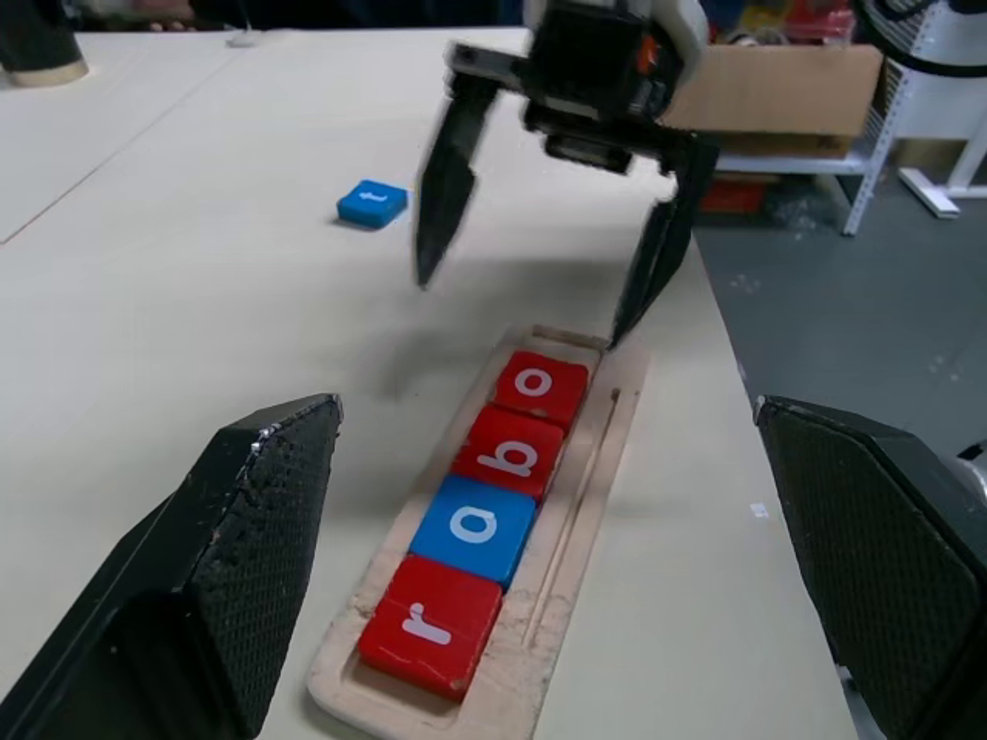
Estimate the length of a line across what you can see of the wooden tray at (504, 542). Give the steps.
True size ≈ 6.1 cm
Endpoints: (402, 509), (584, 569)
Size in the image = √((584 − 402)² + (569 − 509)²) = 192 px
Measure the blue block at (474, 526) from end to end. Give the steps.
True size ≈ 3.2 cm
Endpoints: (428, 508), (523, 545)
Size in the image = √((523 − 428)² + (545 − 508)²) = 102 px
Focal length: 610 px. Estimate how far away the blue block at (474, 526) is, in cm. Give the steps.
Distance from the camera = focal length × true size / size in the image = 610 × 3.2 / 102 = 19.1 cm
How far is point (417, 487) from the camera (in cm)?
20.6
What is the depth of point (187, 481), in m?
0.069
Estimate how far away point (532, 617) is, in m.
0.170
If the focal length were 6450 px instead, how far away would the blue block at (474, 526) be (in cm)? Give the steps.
Distance from the camera = focal length × true size / size in the image = 6450 × 3.2 / 102 = 202.4 cm
